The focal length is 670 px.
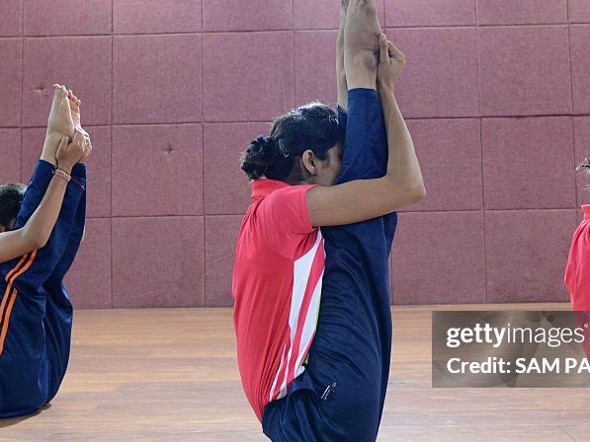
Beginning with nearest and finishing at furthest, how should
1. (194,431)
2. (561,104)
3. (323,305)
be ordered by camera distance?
(323,305)
(194,431)
(561,104)

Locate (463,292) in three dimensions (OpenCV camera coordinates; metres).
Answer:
(1.31, 0.56, 5.16)

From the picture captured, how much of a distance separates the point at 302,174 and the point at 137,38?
14.8 feet

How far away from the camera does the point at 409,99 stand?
5345 mm

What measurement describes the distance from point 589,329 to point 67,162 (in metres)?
1.55

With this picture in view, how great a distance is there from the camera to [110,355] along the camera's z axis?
3.06m

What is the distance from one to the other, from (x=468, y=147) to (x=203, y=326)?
2.56m

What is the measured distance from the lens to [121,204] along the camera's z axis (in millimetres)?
5432

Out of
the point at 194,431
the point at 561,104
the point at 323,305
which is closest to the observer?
the point at 323,305

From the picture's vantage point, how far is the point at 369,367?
1347 mm

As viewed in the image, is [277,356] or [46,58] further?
[46,58]

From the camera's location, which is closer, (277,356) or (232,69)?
(277,356)

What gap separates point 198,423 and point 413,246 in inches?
142

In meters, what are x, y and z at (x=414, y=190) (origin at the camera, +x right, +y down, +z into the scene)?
(0.23, -0.06, 1.29)

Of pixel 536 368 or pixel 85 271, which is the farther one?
pixel 85 271

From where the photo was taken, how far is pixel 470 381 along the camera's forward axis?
230 cm

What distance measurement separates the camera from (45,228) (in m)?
1.80

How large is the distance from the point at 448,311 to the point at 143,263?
2.41 meters

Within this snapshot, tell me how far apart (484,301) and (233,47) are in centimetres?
284

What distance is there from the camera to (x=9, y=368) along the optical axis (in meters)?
1.88

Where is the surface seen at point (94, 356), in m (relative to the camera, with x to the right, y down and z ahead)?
(-0.89, 0.61, 3.04)

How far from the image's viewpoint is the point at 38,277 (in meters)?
1.88

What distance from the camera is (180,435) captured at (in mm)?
1721
